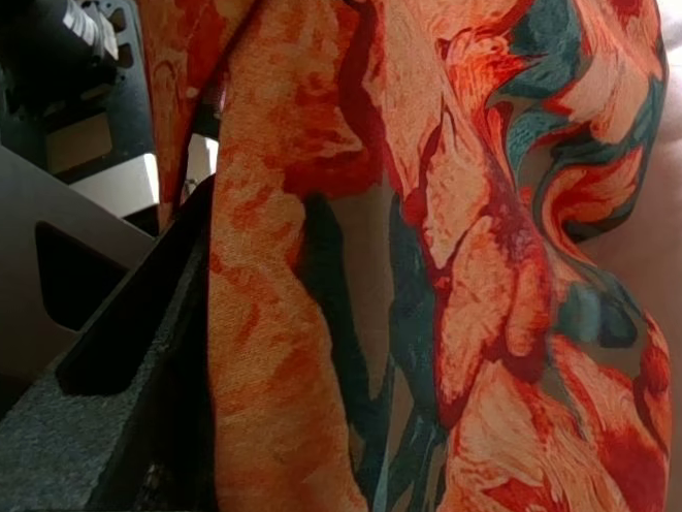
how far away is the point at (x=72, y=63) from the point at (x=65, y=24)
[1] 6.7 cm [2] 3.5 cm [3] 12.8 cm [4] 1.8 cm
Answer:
2
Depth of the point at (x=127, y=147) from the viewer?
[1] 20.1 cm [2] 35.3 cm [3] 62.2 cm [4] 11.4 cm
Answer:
3
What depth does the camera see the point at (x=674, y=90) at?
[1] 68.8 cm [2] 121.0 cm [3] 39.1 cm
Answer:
3
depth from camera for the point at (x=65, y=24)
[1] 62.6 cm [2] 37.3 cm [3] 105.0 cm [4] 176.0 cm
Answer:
1
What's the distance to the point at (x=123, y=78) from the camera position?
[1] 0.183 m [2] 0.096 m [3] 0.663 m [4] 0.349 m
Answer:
3
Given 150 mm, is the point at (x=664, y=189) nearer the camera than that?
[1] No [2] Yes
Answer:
1
